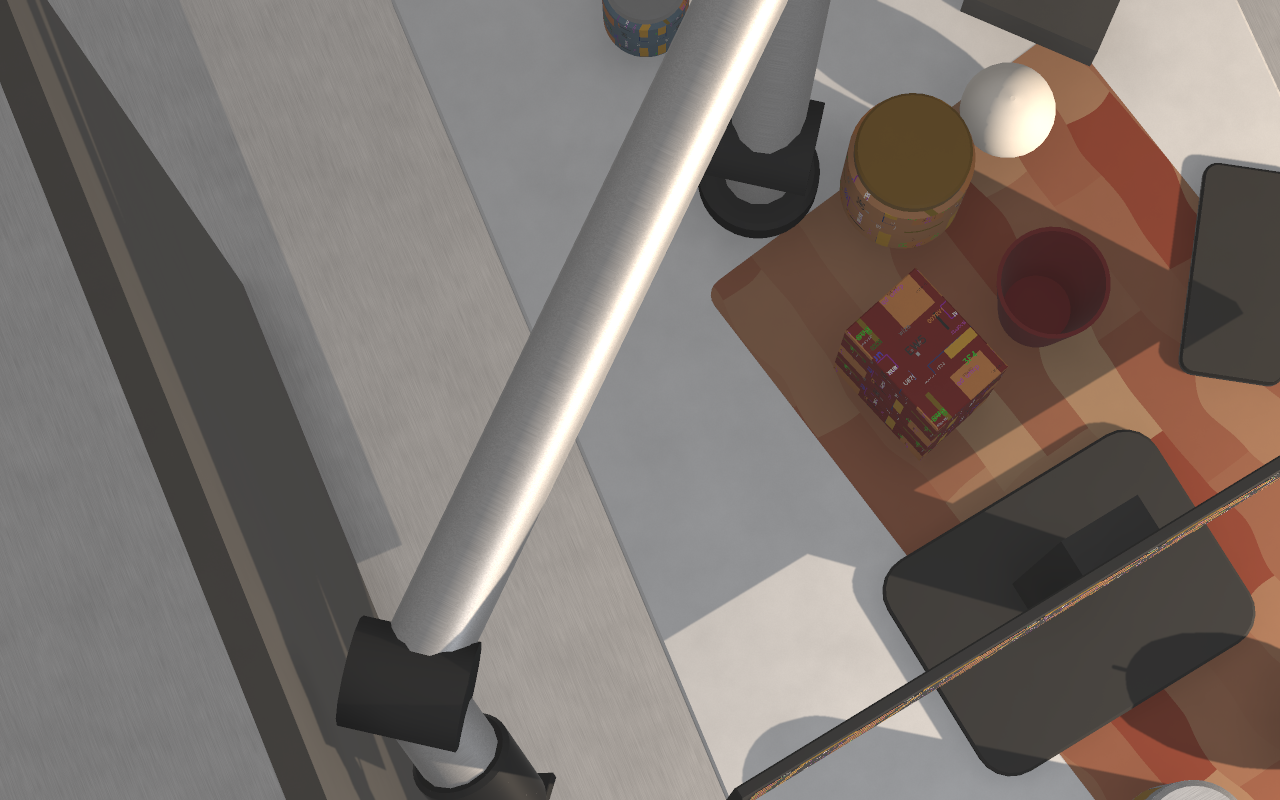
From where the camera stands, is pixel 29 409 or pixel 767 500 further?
pixel 29 409

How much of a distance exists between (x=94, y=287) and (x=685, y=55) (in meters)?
0.360

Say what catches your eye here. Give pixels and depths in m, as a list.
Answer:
- monitor (1079, 644): 2.175 m
- ball (1008, 109): 2.176 m

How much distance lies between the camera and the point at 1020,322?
2117mm

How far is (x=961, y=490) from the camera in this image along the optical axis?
2.202m

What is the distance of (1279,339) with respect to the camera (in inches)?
86.96

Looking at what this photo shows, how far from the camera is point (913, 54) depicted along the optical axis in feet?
7.384

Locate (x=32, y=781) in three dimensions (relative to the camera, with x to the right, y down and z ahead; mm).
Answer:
(-556, 349, 2888)

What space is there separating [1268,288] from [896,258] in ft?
0.857

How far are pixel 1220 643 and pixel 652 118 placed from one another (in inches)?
25.00

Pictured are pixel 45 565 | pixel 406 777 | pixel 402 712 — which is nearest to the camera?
pixel 402 712

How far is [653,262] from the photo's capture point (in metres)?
1.806

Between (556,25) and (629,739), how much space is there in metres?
0.860

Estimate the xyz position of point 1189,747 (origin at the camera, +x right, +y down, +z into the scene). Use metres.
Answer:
(0.378, 0.239, 2.174)

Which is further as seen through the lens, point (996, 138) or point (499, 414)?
point (996, 138)

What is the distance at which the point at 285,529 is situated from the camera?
7.147 feet

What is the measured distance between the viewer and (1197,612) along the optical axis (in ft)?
7.146

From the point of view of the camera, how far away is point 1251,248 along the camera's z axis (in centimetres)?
221.9
